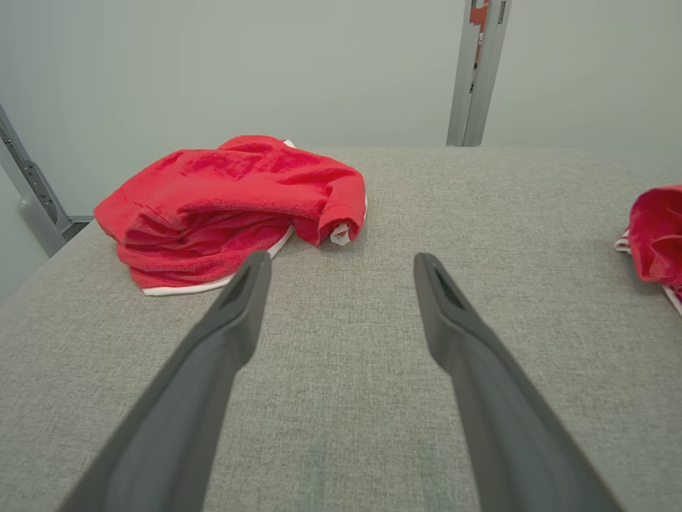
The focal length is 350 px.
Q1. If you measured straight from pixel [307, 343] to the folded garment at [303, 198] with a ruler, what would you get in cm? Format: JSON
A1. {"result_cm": 10.3}

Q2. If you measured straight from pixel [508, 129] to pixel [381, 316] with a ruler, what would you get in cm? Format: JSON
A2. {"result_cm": 65.8}

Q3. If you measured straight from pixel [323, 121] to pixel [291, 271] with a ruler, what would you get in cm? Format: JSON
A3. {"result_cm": 55.0}

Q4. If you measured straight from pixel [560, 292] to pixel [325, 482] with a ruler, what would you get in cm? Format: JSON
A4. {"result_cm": 17.8}

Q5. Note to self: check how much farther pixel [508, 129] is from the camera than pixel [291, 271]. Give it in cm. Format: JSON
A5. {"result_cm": 46.0}

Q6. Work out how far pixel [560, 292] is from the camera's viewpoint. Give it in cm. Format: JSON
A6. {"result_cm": 22.1}

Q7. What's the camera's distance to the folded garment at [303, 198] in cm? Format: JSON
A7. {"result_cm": 24.8}

